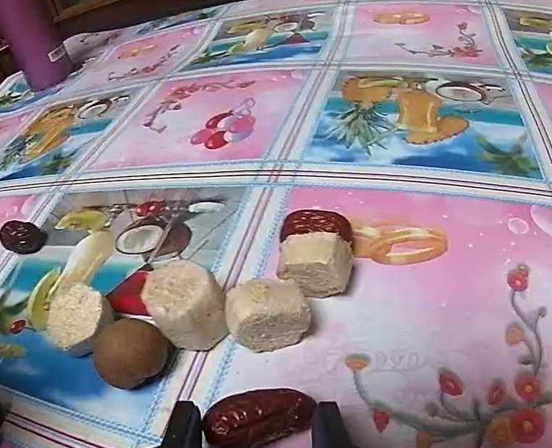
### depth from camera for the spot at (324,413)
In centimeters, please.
around 10.7 centimeters

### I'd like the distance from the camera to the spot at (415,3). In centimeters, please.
around 39.1 centimeters

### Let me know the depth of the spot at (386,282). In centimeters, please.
around 16.1 centimeters

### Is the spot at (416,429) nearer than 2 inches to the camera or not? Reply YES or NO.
NO

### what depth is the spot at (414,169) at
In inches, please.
around 8.2 inches

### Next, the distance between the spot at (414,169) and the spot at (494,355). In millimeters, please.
around 104 millimeters

